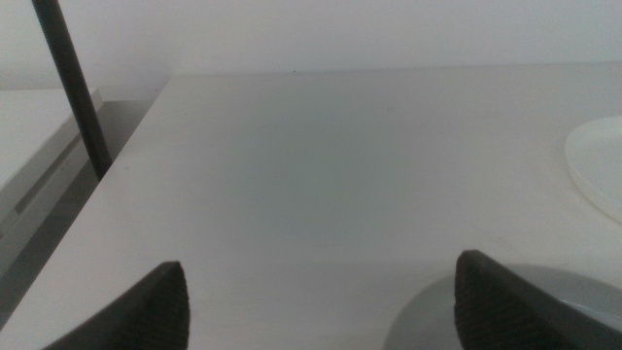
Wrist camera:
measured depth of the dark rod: 419 mm.
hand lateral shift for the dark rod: Left: 217 mm.
